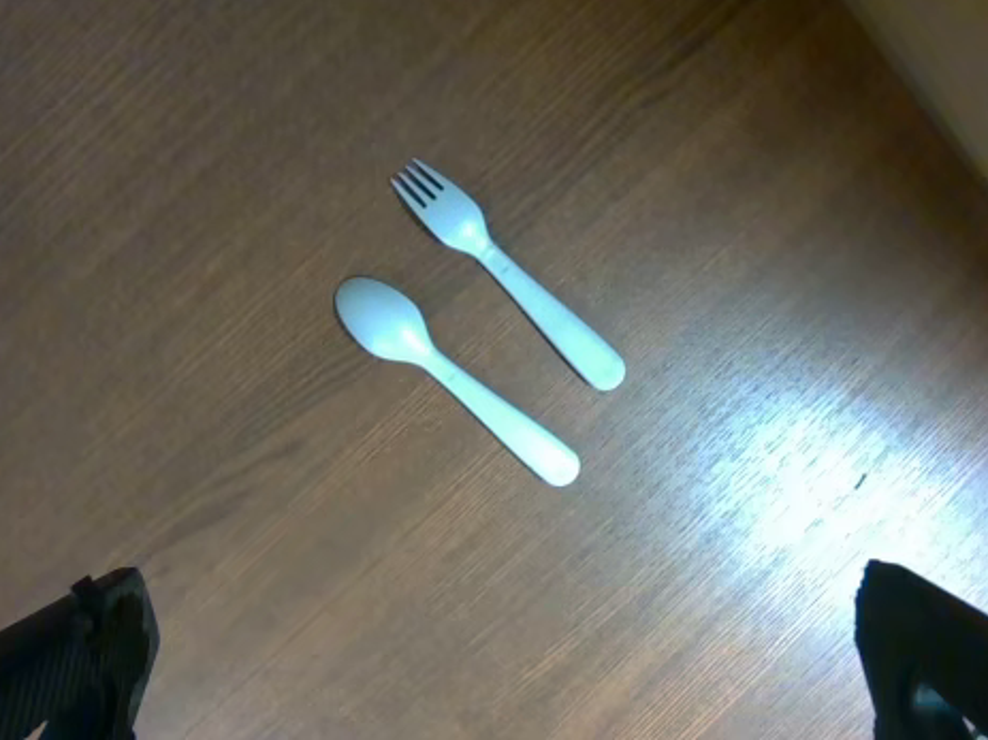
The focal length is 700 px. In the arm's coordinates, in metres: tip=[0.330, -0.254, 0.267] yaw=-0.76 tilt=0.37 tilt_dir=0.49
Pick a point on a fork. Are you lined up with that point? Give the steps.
Fork: pixel (434, 197)
Where the gripper would land: (425, 381)
Offset right in the picture ~ 0.005 m
Offset up in the picture ~ 0.095 m
Picture right, in the arm's axes = (cos(yaw), sin(yaw)) = (cos(-0.76), sin(-0.76)) = (0.725, -0.689)
Picture up, in the arm's axes = (-sin(yaw), cos(yaw)) = (0.689, 0.725)
Move = offset right * picture right + offset up * picture up = 0.005 * (0.725, -0.689) + 0.095 * (0.689, 0.725) = (0.069, 0.065) m
New position = tip + move = (0.330, -0.254) + (0.069, 0.065) = (0.399, -0.189) m
Distance to move = sqrt(0.069**2 + 0.065**2) = 0.095 m
Lined up (within 0.02 m)? 0.095 >= 0.02, so no
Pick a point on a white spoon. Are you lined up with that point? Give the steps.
White spoon: pixel (380, 316)
Where the gripper would land: (425, 381)
Offset right in the picture ~ -0.022 m
Offset up in the picture ~ 0.034 m
Picture right, in the arm's axes = (cos(yaw), sin(yaw)) = (cos(-0.76), sin(-0.76)) = (0.725, -0.689)
Picture up, in the arm's axes = (-sin(yaw), cos(yaw)) = (0.689, 0.725)
Move = offset right * picture right + offset up * picture up = -0.022 * (0.725, -0.689) + 0.034 * (0.689, 0.725) = (0.007, 0.040) m
New position = tip + move = (0.330, -0.254) + (0.007, 0.040) = (0.337, -0.214) m
Distance to move = sqrt(0.007**2 + 0.040**2) = 0.041 m
Lined up (within 0.02 m)? 0.041 >= 0.02, so no
